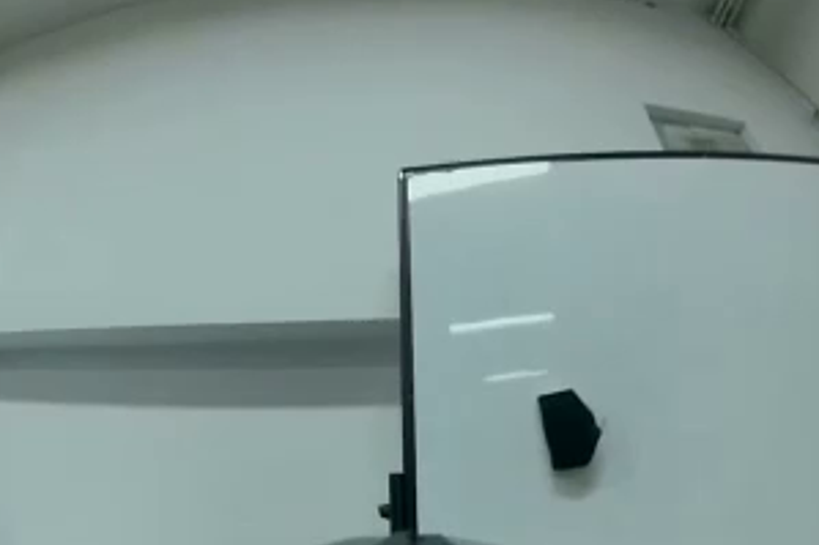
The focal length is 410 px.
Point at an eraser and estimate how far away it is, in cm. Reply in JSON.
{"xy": [568, 431], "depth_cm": 55.8}
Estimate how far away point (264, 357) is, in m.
0.977
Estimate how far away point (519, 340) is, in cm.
64.6
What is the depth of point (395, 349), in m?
1.004
